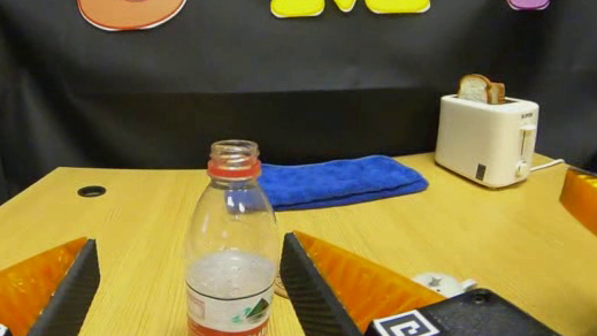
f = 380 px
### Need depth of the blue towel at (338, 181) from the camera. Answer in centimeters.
61.3

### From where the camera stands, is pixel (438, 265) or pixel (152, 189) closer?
pixel (438, 265)

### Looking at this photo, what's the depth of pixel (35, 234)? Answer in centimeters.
40.0

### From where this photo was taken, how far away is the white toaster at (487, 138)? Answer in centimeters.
58.2

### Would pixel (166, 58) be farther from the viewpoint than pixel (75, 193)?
Yes.

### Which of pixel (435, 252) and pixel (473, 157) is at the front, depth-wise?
pixel (435, 252)

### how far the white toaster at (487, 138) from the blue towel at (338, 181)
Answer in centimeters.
27.3

